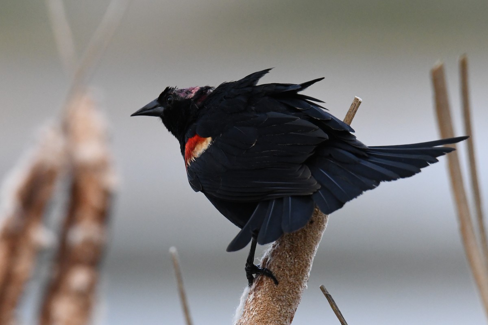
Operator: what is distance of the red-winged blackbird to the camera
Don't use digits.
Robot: forty-four centimetres
